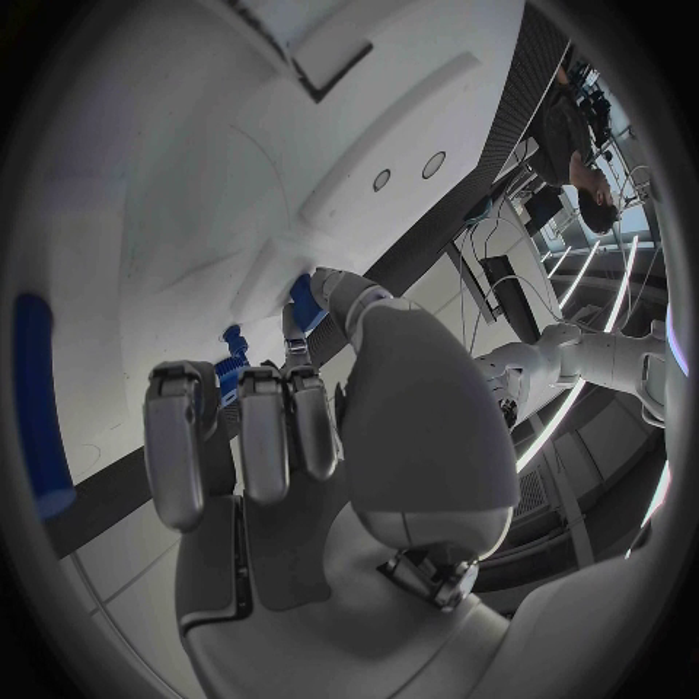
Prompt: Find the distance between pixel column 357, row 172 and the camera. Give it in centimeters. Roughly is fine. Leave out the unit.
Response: 8

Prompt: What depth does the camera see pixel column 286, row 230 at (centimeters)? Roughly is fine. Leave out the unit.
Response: 9

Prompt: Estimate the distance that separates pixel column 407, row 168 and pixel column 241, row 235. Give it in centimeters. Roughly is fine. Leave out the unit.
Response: 10

